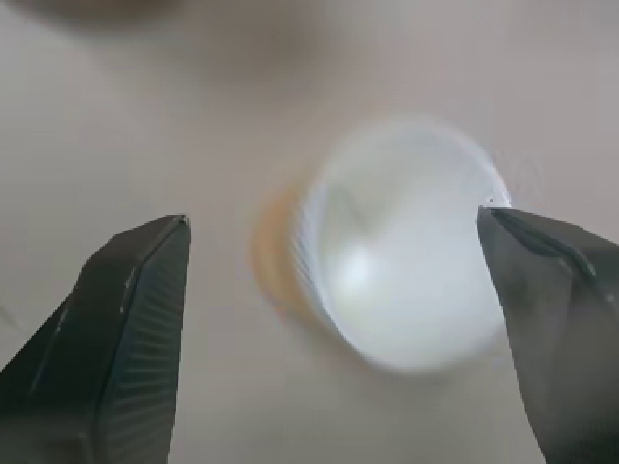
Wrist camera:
> Can you see whether the surface at x=282, y=322 or the surface at x=130, y=307 is farther from the camera?
the surface at x=282, y=322
> Is the surface at x=159, y=430 more distant from the camera than 4 centimetres? Reply YES or NO.
YES
> For the log: distance between the surface at x=574, y=369 and the surface at x=113, y=60?
about 21.2 centimetres
> please estimate depth for the surface at x=113, y=60
about 24.0 centimetres
> How far back from the lens is the surface at x=590, y=346?
about 7.3 centimetres
